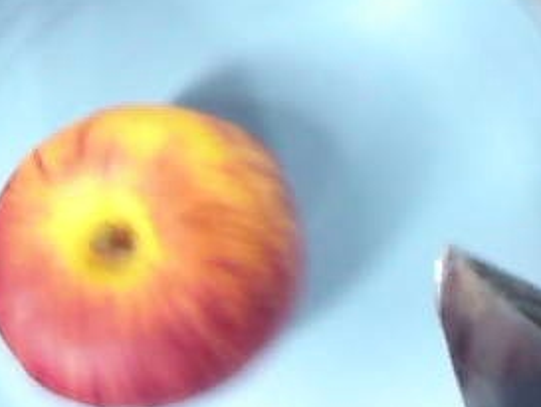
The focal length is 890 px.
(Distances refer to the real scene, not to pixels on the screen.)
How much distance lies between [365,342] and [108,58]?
10.3cm

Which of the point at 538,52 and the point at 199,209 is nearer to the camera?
the point at 199,209

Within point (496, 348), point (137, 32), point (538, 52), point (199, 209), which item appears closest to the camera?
point (496, 348)

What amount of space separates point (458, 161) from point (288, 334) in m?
0.064

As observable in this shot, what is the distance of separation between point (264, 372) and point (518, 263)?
7.2 centimetres

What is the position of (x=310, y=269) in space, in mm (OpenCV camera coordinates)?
(10, 17, 245)

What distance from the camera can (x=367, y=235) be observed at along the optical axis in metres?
0.243

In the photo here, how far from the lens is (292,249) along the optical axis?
192mm

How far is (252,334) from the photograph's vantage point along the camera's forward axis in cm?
18.6

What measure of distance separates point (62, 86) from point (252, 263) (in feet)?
0.306

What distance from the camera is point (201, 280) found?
180 mm

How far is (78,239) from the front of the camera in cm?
18.5

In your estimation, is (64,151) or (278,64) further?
(278,64)

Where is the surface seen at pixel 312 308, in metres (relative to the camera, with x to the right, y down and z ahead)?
(0.011, 0.028, 0.245)

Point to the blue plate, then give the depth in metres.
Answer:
(427, 82), 0.237 metres

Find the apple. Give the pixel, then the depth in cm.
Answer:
(139, 251), 18.3 cm

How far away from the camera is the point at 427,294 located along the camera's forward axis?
0.242 meters

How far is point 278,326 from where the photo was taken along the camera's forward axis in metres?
0.192

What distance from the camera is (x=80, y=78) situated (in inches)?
9.58
